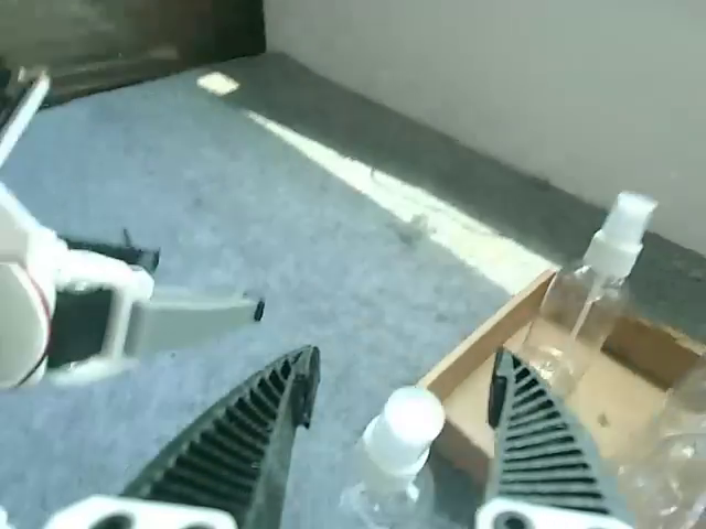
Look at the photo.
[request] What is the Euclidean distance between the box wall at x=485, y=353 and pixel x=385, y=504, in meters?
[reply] 0.169 m
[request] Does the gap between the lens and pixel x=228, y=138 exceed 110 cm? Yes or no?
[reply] no
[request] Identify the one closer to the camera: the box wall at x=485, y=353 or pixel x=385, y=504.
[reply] pixel x=385, y=504
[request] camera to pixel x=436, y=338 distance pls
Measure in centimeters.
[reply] 35.0 cm
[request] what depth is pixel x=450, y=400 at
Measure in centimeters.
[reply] 31.1 cm
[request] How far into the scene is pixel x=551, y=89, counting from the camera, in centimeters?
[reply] 46.1 cm
